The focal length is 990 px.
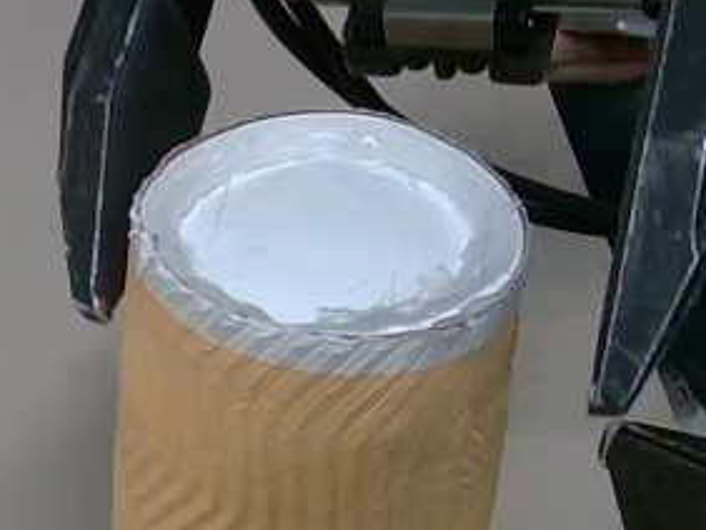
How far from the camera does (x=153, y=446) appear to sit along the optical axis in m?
0.118

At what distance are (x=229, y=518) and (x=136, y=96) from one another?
69 mm

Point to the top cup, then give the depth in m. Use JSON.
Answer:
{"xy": [304, 448], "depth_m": 0.110}

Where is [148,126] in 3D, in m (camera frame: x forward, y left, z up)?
(0.153, 0.032, 0.022)

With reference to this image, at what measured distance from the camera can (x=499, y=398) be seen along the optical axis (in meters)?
0.122

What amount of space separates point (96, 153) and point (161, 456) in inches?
1.92

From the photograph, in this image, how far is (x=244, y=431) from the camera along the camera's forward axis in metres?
0.110

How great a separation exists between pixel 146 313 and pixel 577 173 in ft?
1.096

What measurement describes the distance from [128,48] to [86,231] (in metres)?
0.031

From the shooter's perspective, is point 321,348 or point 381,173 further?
point 381,173

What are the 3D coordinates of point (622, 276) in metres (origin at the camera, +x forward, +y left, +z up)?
(0.118, -0.030, -0.002)

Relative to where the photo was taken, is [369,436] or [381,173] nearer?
[369,436]

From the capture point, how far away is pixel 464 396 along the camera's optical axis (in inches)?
4.50

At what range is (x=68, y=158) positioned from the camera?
14.3cm

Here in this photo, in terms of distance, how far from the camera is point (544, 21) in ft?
0.554

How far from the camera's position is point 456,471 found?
0.119 metres

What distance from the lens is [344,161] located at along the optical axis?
5.17 inches
